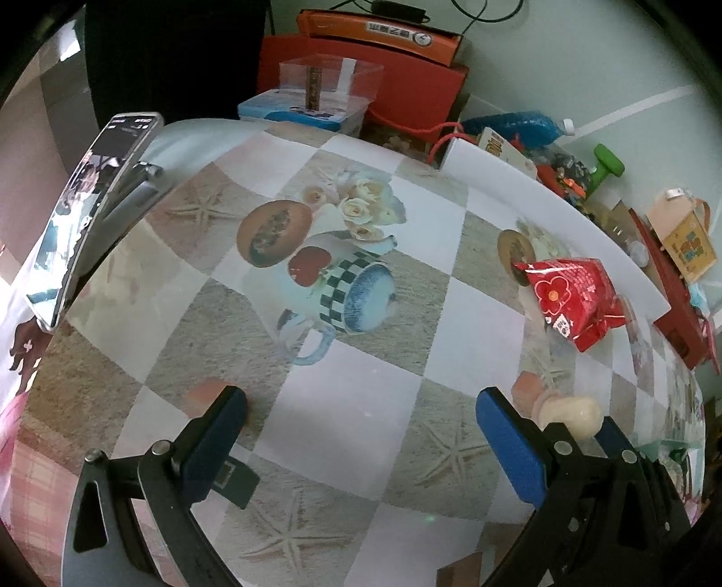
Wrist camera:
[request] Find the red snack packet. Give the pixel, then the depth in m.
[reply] (573, 303), 0.137 meters
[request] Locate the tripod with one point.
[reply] Not in this picture.
